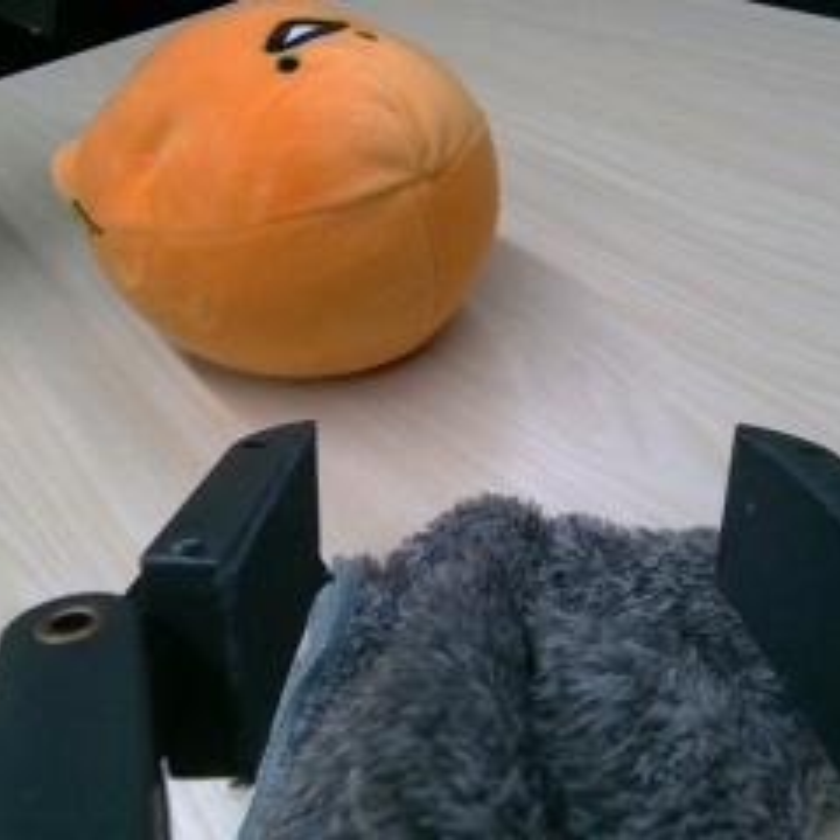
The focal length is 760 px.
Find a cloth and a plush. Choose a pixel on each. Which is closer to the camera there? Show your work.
Cloth: at (547, 684), depth ~ 12.8 cm
Plush: at (285, 194), depth ~ 19.9 cm
Comparison: 12.8 < 19.9
Closer: cloth
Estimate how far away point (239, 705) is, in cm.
7.1
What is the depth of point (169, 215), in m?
0.209
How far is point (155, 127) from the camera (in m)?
0.210
